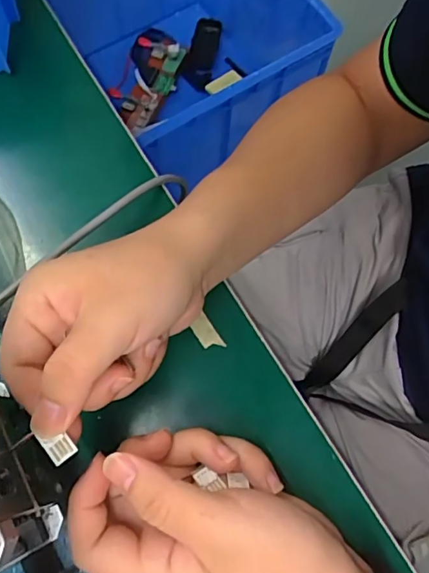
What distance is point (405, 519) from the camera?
47.9 centimetres

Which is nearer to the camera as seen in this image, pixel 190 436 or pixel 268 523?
pixel 268 523

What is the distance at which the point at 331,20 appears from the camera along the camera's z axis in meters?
0.769

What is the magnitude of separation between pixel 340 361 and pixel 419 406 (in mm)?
86

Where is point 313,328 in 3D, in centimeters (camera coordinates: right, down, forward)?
(10.5, 4.5, 54.7)

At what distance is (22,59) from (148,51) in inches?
25.67

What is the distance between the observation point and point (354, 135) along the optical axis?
381mm

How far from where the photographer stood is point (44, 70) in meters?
0.397

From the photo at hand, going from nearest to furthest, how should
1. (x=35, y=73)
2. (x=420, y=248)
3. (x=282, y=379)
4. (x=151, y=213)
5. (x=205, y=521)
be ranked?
(x=205, y=521)
(x=282, y=379)
(x=151, y=213)
(x=35, y=73)
(x=420, y=248)

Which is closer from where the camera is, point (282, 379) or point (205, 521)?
point (205, 521)

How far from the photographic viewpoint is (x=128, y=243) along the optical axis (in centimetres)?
25.5

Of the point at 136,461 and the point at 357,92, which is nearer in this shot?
the point at 136,461

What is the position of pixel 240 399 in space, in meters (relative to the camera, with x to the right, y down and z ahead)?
(0.016, 0.071, 0.317)

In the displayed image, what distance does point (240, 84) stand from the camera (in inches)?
29.32

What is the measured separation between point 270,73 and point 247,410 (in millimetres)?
587

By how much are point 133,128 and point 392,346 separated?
65.8 centimetres

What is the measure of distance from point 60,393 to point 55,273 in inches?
2.28

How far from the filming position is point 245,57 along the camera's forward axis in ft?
3.369

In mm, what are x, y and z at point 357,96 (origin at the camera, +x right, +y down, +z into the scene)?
(102, -136, 374)

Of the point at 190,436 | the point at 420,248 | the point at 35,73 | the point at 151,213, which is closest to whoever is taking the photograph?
the point at 190,436

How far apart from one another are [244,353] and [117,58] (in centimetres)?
94.0

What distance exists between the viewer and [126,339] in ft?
0.765

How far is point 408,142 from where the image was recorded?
0.400 metres
